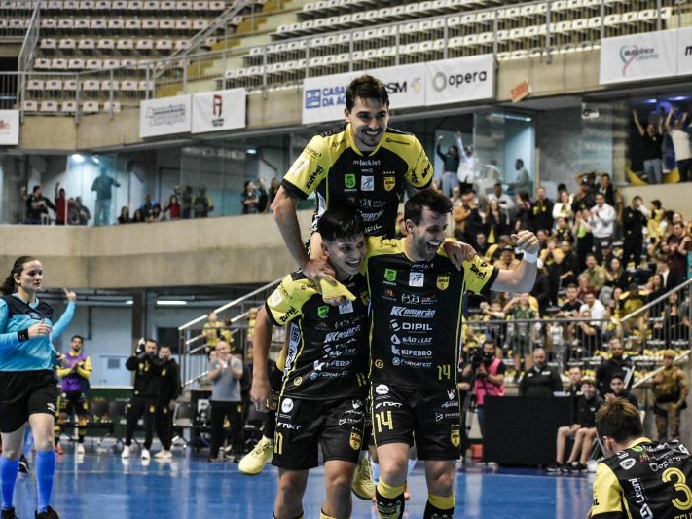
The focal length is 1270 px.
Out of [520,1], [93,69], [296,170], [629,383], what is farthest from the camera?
[93,69]

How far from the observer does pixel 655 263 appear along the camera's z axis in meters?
25.2

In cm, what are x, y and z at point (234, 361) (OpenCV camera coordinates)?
(-200, 183, 2277)

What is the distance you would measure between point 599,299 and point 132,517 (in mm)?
14305

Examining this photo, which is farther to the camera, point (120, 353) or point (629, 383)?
point (120, 353)

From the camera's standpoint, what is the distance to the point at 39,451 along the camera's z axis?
1095 cm

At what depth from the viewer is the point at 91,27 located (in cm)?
4144

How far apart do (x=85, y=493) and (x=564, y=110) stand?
66.9 feet

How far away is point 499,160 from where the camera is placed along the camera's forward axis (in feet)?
105

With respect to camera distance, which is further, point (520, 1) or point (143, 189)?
point (143, 189)

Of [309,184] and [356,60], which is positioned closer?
[309,184]

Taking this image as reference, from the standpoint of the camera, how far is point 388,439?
7930 millimetres

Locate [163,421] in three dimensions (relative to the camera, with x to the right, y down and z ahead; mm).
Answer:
(-3299, 2928, 23048)

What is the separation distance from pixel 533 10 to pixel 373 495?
2372cm

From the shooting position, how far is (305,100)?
34.3m

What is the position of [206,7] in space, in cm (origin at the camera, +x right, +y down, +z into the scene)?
(-451, -817, 4122)

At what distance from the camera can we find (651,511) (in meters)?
7.03

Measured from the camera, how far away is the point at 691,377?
22.7 metres

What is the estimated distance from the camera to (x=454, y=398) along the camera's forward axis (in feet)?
26.8

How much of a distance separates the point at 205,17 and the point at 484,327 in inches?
797

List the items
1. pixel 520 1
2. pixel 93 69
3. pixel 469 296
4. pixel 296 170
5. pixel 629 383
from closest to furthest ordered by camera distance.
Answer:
pixel 296 170, pixel 629 383, pixel 469 296, pixel 520 1, pixel 93 69

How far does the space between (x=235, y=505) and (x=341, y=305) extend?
258 inches

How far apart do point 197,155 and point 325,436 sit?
30.6 meters
